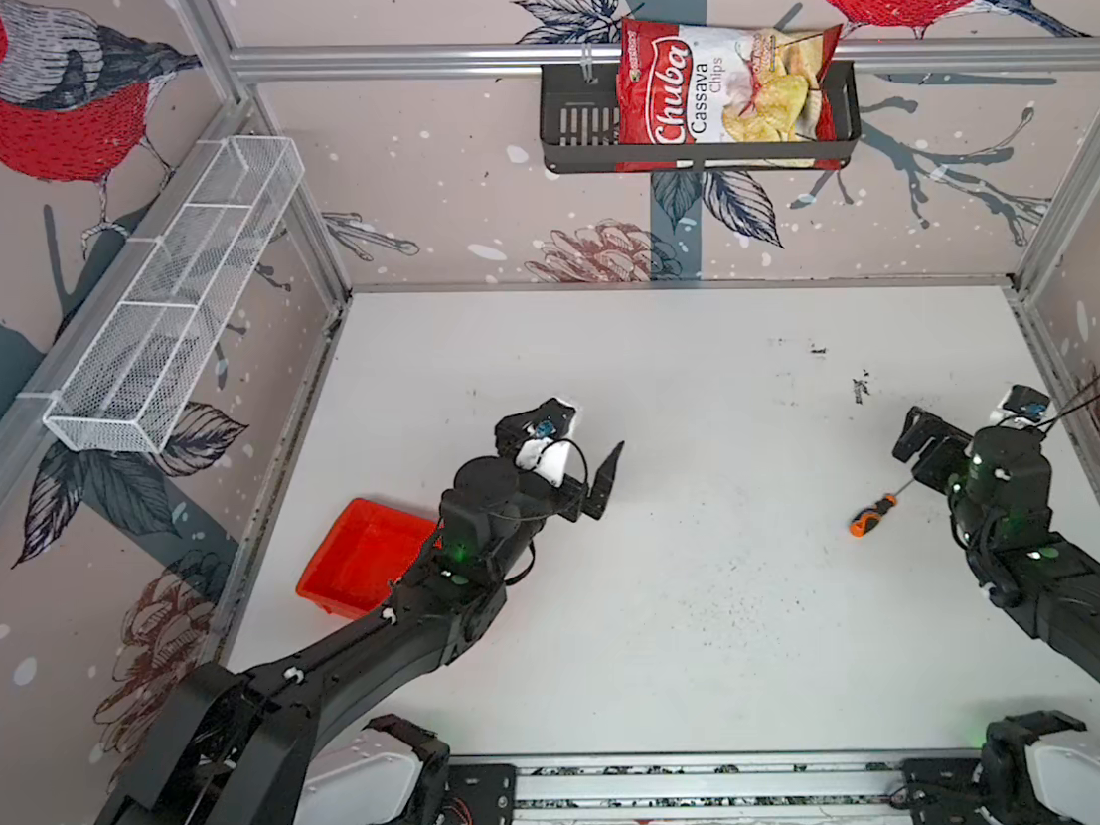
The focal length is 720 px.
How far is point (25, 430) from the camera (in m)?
0.618
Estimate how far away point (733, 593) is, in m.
0.896
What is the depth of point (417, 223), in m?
1.169
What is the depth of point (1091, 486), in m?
0.999
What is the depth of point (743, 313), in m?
1.225
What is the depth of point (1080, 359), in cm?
113.0
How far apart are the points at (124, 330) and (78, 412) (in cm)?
10.1
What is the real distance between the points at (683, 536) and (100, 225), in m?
0.755
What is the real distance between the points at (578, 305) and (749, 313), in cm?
29.4
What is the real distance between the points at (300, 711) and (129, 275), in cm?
52.2
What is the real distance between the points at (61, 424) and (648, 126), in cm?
67.6
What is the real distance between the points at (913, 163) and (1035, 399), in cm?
50.0
